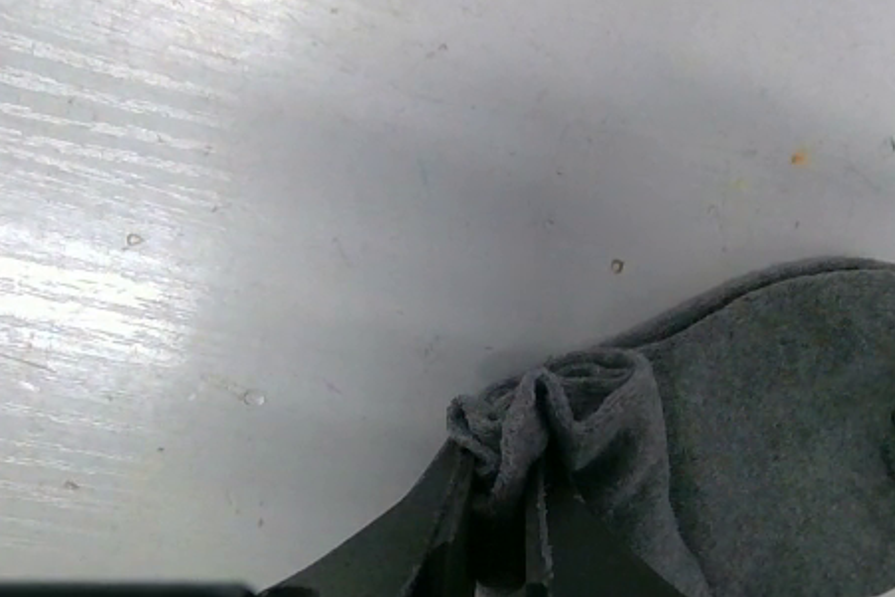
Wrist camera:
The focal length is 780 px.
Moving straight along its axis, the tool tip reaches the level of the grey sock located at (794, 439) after 0.017 meters.
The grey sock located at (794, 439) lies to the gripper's right.
